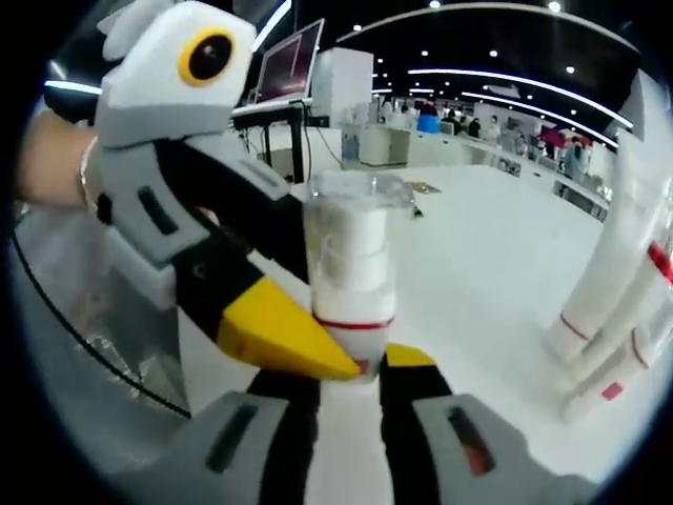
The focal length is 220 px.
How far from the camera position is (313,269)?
0.07m

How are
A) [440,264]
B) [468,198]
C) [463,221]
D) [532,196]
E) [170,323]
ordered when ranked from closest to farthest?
[170,323] → [440,264] → [463,221] → [468,198] → [532,196]

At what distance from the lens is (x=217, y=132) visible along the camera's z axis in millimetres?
94

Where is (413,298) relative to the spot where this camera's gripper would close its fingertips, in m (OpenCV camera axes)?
(0.047, -0.010, 0.058)

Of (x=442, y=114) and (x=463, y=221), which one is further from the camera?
(x=442, y=114)

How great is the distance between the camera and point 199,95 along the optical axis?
6.3cm

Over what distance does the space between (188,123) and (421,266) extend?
228mm

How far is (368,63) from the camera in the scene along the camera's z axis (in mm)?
3368

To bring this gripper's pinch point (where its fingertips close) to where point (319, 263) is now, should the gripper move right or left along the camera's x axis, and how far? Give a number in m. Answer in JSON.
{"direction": "left", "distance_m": 0.021}

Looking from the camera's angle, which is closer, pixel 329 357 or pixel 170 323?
pixel 329 357

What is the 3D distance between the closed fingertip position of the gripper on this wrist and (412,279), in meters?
0.10

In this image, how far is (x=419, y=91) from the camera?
178.24 inches

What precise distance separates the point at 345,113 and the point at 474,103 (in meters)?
3.21

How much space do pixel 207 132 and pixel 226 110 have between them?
1.5cm

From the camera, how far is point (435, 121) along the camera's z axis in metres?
2.46

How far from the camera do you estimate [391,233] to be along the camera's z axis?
27.9 centimetres

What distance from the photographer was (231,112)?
9.1 cm

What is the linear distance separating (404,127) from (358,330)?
3.43 meters

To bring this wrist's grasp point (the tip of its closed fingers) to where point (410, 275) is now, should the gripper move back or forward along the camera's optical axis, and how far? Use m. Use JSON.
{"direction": "forward", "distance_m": 0.083}

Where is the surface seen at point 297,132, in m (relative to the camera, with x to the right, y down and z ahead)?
(-0.168, -0.377, 0.641)

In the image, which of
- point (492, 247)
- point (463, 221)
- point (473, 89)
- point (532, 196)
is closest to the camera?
point (492, 247)

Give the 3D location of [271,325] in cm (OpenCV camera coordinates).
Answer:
(-2.1, 2.1, 5.5)

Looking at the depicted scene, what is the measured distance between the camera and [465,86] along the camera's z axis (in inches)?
149.41

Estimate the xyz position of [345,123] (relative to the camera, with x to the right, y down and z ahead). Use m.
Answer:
(-0.055, -2.449, 3.902)

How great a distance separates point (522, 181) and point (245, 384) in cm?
103.5

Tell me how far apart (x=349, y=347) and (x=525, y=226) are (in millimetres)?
421
